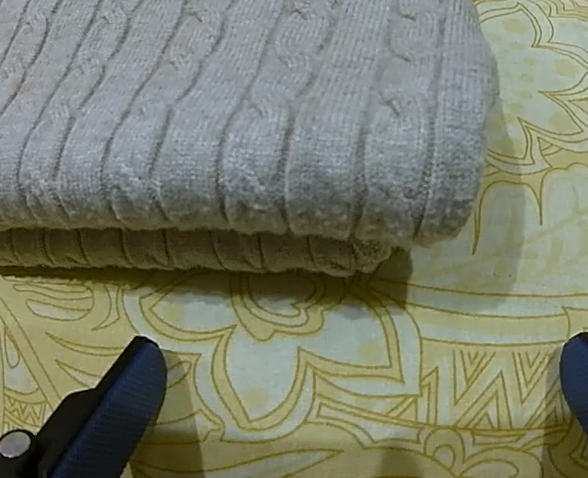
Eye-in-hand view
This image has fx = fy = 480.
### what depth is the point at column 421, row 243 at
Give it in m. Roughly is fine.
Looks like 0.09 meters.

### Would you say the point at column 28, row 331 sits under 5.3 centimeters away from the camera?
no

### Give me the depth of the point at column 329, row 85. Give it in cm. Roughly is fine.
Roughly 9 centimeters from the viewpoint.

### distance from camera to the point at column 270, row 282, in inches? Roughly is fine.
The point at column 270, row 282 sits about 5 inches away.

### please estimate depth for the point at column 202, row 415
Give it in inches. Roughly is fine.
4 inches or so.

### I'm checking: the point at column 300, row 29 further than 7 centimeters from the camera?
yes

